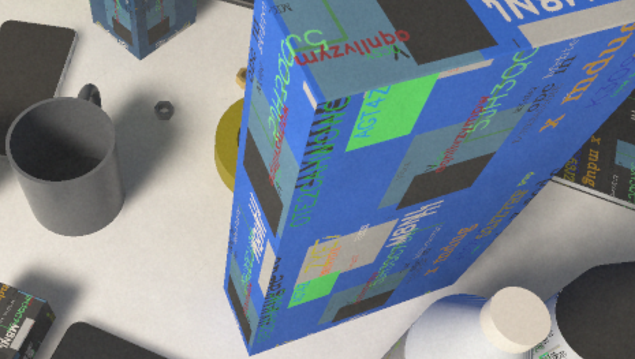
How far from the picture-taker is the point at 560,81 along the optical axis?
0.289m

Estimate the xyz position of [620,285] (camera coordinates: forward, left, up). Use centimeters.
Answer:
(37.5, -16.8, -6.0)

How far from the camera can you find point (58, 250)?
501 mm

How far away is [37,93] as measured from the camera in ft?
1.859

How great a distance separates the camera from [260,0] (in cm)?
24.7

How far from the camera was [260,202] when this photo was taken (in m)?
0.329

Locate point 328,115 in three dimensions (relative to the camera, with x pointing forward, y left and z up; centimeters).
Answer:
(23.2, -0.4, 2.3)

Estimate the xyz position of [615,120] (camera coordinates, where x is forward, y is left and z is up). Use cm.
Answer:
(66.0, -28.9, 5.7)

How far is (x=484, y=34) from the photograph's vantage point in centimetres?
25.2

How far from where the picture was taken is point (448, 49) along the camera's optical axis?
245mm

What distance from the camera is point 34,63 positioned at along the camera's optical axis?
1.915ft

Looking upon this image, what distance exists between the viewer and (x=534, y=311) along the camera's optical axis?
32.5 cm
